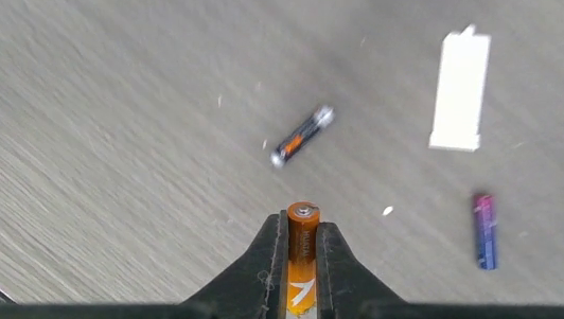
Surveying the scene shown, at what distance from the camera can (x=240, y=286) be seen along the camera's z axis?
89 millimetres

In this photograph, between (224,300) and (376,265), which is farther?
(376,265)

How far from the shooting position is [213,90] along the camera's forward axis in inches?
10.28

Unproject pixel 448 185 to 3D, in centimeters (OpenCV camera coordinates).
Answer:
(9.7, 1.5, 25.9)

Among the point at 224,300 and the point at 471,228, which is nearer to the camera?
the point at 224,300

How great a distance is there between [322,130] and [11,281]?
20.7 cm

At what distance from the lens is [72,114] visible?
267 mm

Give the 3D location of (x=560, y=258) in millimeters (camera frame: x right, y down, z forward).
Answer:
(166, 59, 260)

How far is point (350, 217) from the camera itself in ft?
0.868

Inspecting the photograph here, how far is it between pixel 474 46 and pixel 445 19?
0.022 metres

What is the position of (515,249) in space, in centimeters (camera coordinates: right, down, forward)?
(13.9, 5.3, 26.1)

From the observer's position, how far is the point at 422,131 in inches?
10.10

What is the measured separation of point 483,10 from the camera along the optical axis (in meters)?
0.248

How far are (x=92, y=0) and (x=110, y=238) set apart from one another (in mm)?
134

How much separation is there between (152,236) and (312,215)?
6.46 inches

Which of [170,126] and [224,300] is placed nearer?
[224,300]

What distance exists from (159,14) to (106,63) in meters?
0.040

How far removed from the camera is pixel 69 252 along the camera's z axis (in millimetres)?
277

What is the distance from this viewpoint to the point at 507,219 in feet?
0.850

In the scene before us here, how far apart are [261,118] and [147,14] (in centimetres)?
8.3

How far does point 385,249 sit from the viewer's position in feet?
0.870
